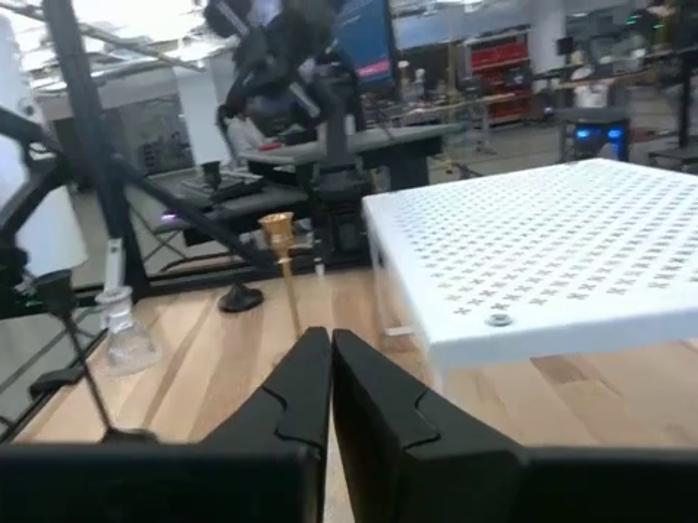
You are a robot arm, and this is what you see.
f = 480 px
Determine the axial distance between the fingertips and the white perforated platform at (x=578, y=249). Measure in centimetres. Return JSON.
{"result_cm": 14.6}
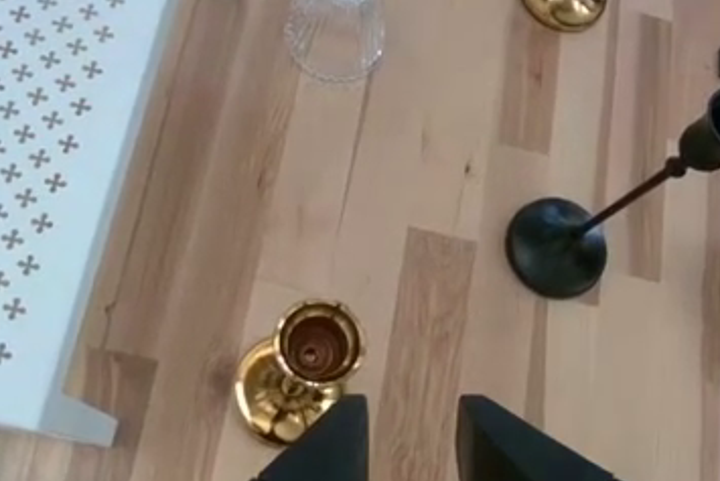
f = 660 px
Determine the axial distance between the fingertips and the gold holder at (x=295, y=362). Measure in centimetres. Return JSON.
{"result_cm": 12.3}
